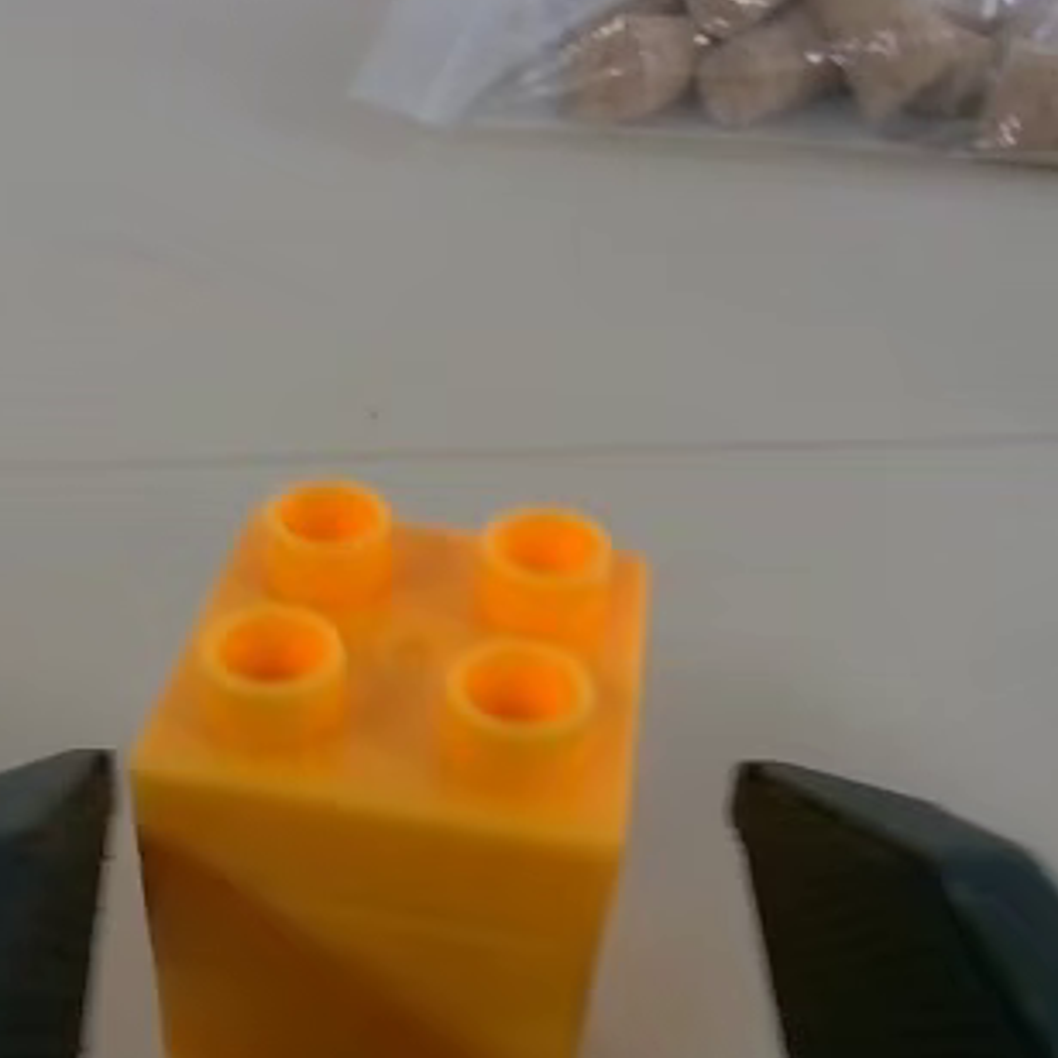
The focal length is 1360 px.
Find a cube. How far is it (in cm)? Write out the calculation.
Location: (393, 857)
Opposite edges: (131, 763), (620, 861)
Size in pixels = √((620 − 131)² + (861 − 763)²) = 499 px
Physical size ≈ 3.3 cm
Depth = focal length × physical size / size in pixels = 1360 × 3.3 / 499 = 9.0 cm
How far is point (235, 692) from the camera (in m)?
0.089
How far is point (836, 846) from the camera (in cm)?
8.7
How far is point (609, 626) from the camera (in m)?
0.102
